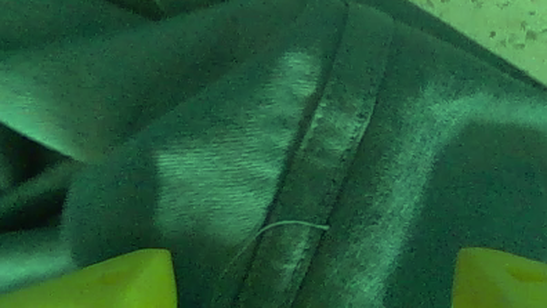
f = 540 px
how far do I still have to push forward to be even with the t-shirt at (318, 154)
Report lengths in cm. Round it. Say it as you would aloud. two centimetres
